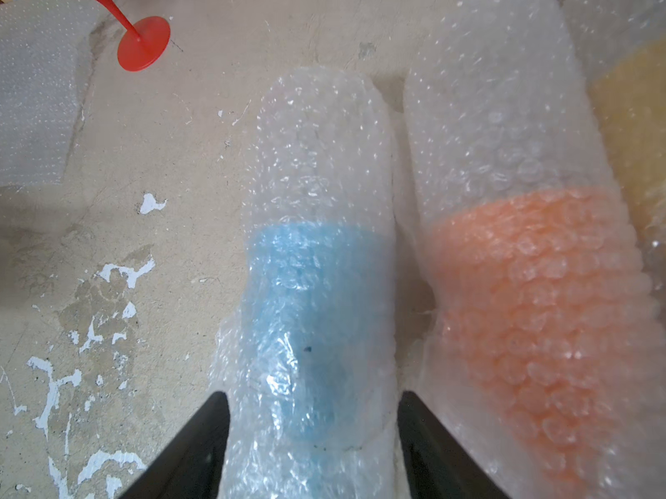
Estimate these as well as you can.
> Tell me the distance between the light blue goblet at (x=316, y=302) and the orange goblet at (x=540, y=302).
8.9 cm
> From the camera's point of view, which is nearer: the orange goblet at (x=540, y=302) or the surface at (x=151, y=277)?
the orange goblet at (x=540, y=302)
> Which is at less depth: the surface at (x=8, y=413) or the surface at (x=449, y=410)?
the surface at (x=449, y=410)
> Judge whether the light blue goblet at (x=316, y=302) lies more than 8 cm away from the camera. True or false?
true
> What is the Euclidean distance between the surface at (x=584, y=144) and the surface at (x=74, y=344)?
38.9 cm
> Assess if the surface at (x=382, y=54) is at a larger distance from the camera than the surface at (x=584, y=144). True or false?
true
